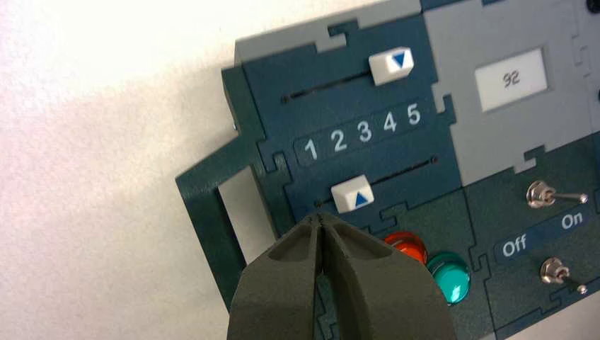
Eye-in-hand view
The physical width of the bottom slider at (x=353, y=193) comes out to 19 millimetres.
